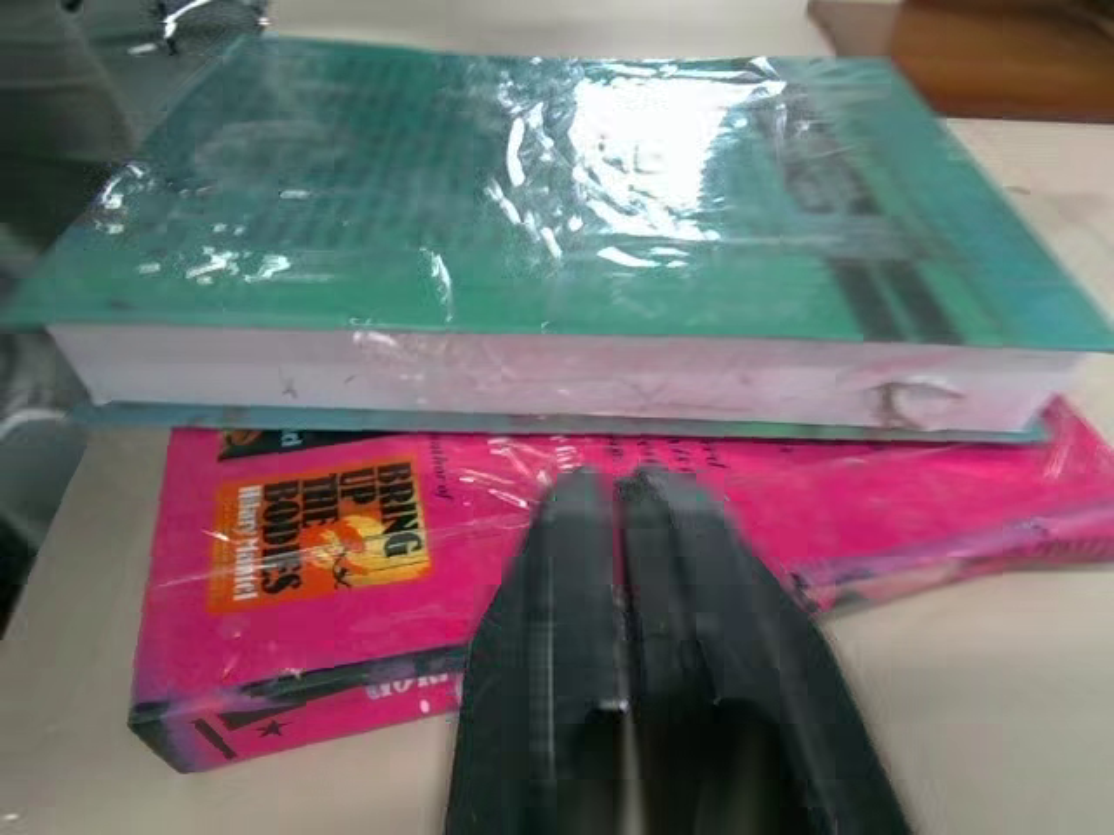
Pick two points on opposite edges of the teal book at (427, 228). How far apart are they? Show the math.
Physical span: about 23.6 cm
Edge pixels: (82, 216), (1044, 250)
Span in pixels = sqrt((1044 - 82)^2 + (250 - 216)^2) = 963 px
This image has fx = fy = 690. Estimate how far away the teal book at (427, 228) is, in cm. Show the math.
Distance = focal length * physical span / span in pixels = 690 * 23.6 / 963 = 16.9 cm
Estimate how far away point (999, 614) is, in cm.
14.6
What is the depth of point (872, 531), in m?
0.141
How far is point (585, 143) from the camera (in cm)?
20.1
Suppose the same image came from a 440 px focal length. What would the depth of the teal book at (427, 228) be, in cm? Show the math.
Distance = focal length * physical span / span in pixels = 440 * 23.6 / 963 = 10.8 cm
